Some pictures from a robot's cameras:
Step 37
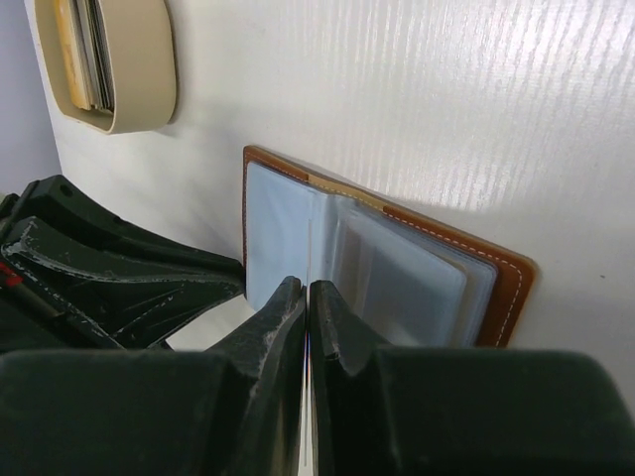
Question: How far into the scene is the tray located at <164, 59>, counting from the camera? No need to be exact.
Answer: 238 millimeters

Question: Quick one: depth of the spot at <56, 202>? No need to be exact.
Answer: 193 millimeters

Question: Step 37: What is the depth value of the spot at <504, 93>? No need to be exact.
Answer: 114 millimeters

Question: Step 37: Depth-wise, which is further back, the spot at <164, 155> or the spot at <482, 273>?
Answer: the spot at <164, 155>

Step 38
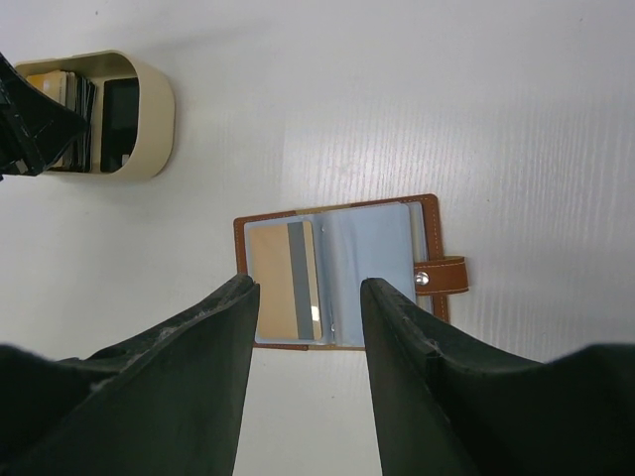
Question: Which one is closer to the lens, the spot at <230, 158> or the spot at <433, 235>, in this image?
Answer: the spot at <433, 235>

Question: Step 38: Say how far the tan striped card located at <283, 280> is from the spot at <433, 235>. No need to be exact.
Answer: 111 millimeters

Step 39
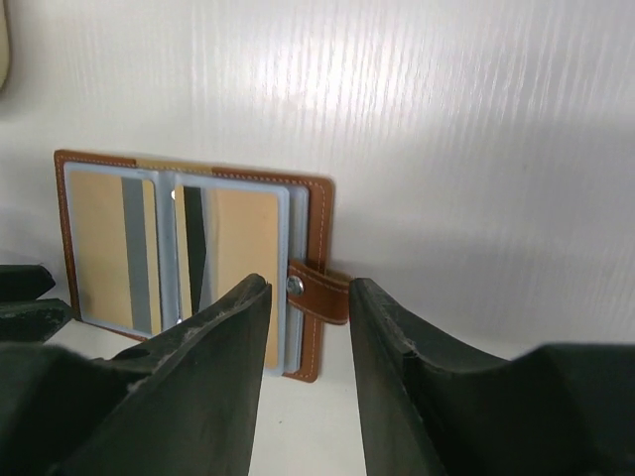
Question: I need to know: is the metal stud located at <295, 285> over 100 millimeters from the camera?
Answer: yes

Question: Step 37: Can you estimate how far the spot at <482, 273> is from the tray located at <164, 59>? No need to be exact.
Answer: 224 millimeters

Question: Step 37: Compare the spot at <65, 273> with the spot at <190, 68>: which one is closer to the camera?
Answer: the spot at <65, 273>

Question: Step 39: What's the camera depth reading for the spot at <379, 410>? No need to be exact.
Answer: 83 millimeters

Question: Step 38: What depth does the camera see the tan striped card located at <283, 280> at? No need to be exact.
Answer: 285 millimeters

